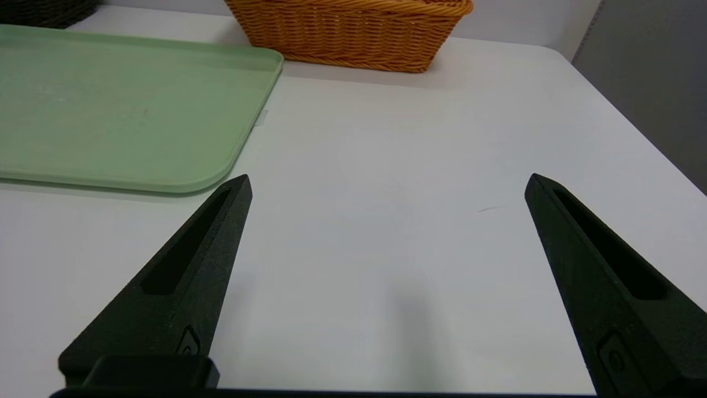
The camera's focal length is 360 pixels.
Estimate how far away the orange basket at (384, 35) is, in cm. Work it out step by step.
Actual size ≈ 23.7 cm
Edges: (247, 36), (447, 36)
Size in the image = 447 - 247 = 200 px
Distance from the camera = focal length · actual size / size in the image = 360 · 23.7 / 200 = 42.7 cm
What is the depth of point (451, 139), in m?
0.342
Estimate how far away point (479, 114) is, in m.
0.382
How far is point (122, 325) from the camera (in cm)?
6.4
